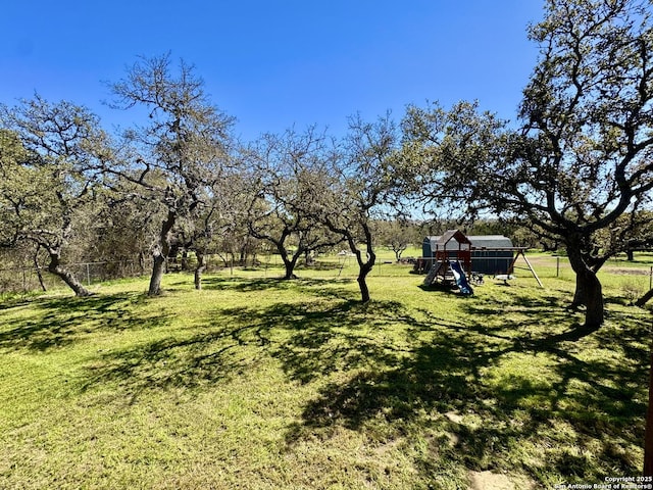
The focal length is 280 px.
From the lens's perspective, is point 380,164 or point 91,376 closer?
point 91,376

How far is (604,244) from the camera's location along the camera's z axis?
793cm

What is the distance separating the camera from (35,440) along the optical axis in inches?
118

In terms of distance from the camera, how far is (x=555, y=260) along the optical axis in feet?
92.9

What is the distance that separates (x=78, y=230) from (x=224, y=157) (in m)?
5.84

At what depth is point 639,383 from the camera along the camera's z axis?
4.09 meters

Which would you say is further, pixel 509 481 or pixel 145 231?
pixel 145 231

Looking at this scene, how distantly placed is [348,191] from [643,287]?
1272 centimetres

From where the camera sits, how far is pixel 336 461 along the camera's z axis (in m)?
2.66

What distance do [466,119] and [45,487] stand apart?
8268mm

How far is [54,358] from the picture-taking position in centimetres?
514

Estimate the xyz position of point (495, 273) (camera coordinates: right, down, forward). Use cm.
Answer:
(1191, 198, 2000)

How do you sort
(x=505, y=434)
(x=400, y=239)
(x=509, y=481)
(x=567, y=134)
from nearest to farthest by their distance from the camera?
(x=509, y=481) < (x=505, y=434) < (x=567, y=134) < (x=400, y=239)

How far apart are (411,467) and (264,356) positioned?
3.20 m

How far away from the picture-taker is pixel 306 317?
25.6 feet

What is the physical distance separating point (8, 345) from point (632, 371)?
37.6ft

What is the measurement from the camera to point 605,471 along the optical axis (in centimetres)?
251

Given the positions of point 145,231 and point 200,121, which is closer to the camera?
point 200,121

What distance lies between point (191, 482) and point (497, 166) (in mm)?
6958

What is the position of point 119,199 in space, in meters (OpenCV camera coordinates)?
(-6.63, -1.46, 9.10)

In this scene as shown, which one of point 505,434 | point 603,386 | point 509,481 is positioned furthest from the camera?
point 603,386

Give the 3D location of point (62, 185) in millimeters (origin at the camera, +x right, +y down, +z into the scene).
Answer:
(-8226, -1862, 8844)

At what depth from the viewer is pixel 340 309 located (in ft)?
28.6
